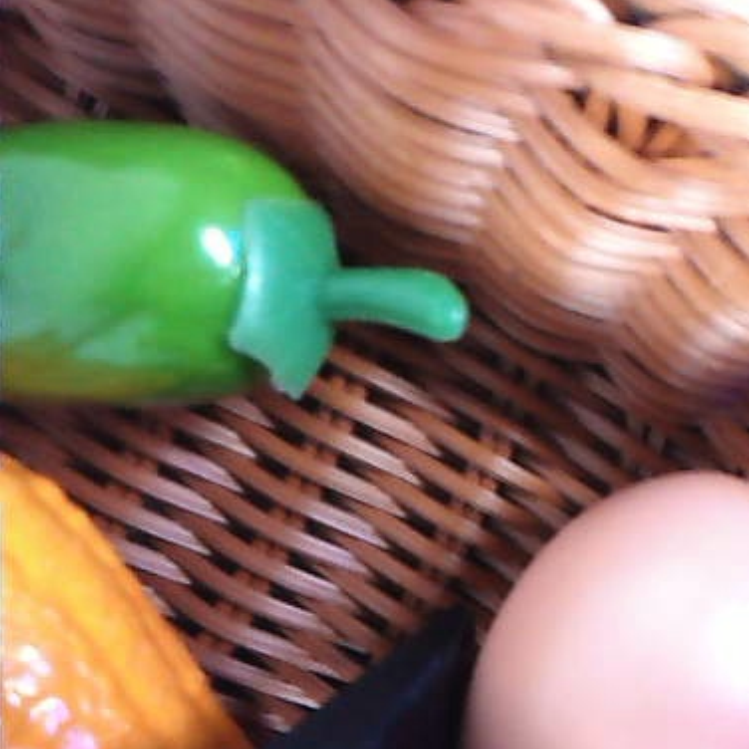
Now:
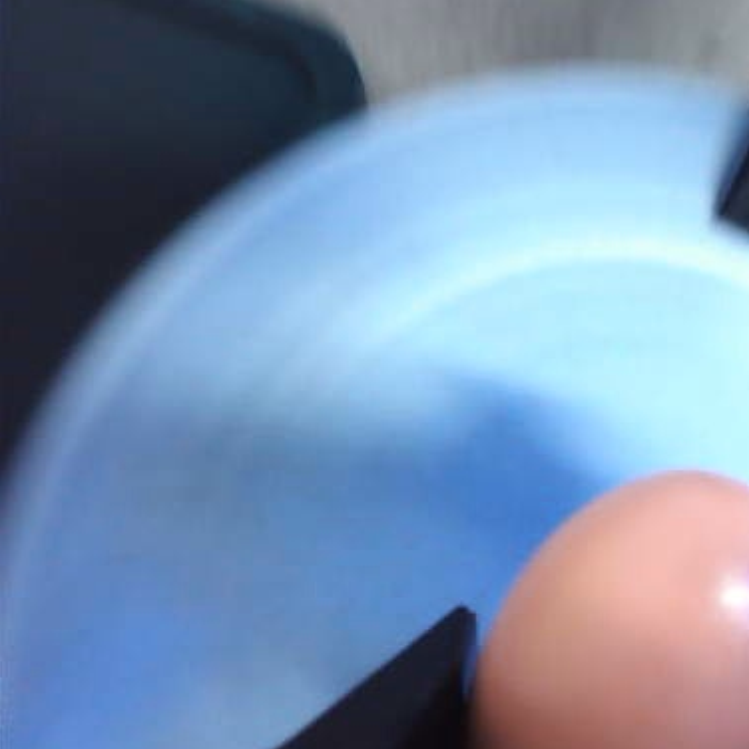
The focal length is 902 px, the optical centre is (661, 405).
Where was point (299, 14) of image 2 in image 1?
out of view
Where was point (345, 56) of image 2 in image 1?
out of view
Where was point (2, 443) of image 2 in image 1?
out of view
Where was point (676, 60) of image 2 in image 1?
out of view
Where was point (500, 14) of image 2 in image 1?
out of view
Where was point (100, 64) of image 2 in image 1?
out of view
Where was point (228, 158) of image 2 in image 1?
out of view
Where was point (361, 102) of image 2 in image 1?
out of view
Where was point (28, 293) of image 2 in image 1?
out of view
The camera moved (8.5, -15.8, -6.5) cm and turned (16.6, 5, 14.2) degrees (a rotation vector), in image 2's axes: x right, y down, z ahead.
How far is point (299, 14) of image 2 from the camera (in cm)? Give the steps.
In image 1: out of view, so can't triangulate
Depth by eye ≈ 24.9 cm
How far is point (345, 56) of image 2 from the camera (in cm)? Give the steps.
In image 1: out of view, so can't triangulate
Depth by eye ≈ 24.9 cm
